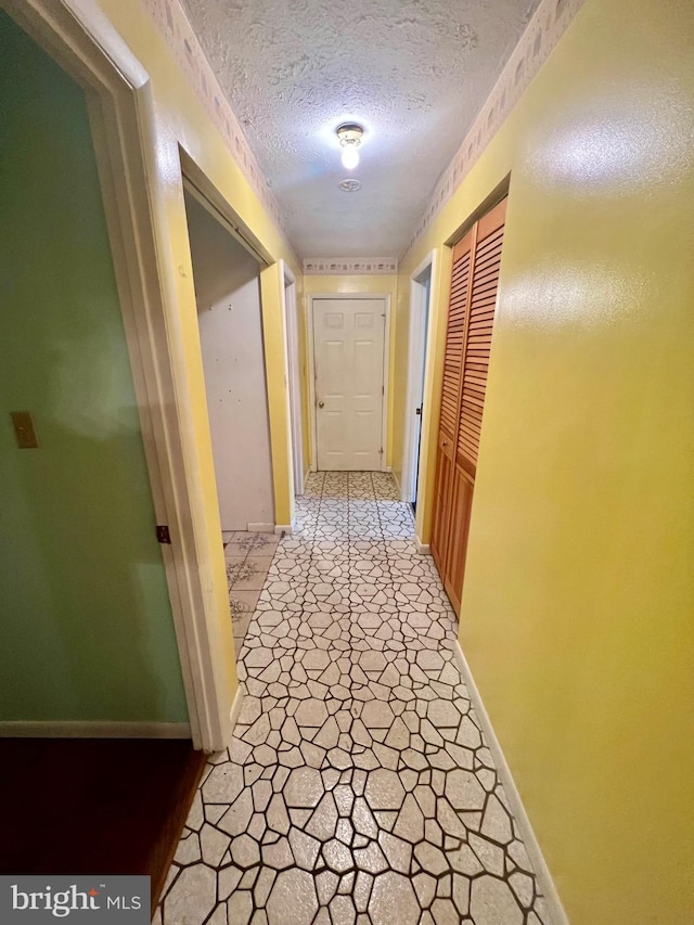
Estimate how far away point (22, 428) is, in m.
0.979
